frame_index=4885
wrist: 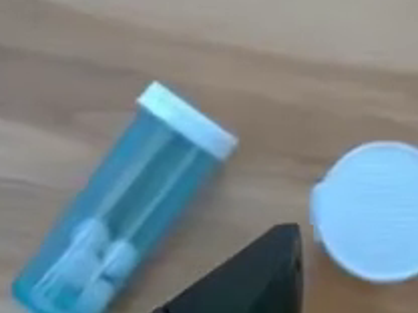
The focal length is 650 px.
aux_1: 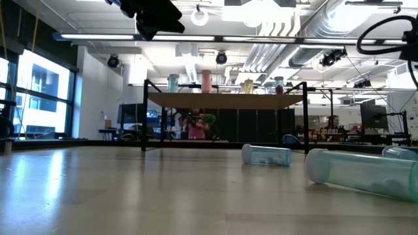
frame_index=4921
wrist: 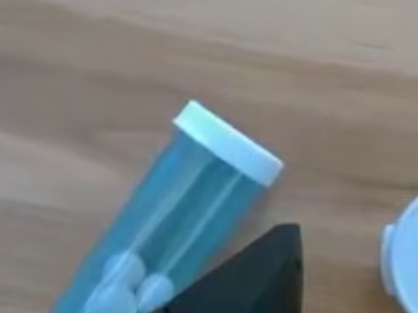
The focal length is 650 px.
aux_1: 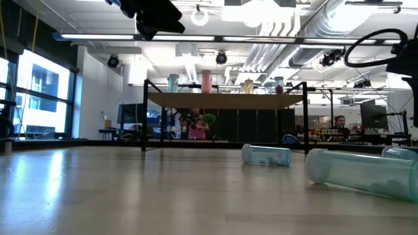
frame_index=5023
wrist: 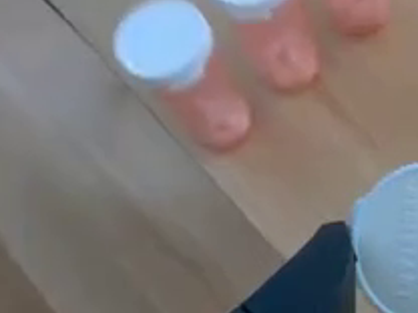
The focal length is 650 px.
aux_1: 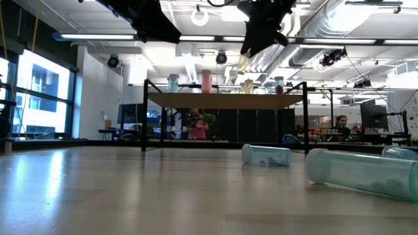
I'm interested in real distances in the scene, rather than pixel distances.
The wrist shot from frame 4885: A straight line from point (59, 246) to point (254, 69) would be 0.069 m long.
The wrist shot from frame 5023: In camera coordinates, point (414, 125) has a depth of 0.224 m.
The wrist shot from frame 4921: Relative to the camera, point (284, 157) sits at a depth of 0.165 m.
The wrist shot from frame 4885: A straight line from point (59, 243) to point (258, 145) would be 0.056 m long.
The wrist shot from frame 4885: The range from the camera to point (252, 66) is 0.188 m.
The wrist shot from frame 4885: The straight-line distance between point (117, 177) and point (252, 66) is 0.048 m.
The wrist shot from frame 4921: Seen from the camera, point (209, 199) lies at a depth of 0.158 m.
